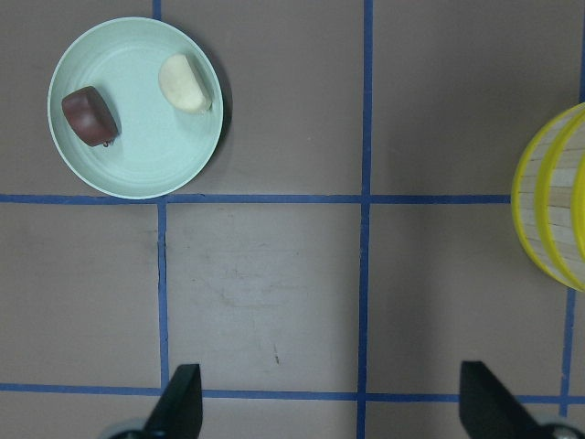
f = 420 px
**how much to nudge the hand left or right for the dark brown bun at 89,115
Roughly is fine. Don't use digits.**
left: twenty-four centimetres

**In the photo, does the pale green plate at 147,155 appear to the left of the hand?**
yep

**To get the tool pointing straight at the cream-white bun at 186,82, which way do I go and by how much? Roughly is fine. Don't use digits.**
left: thirteen centimetres, up: seventeen centimetres

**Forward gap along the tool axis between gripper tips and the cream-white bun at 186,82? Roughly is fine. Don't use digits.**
thirty-one centimetres

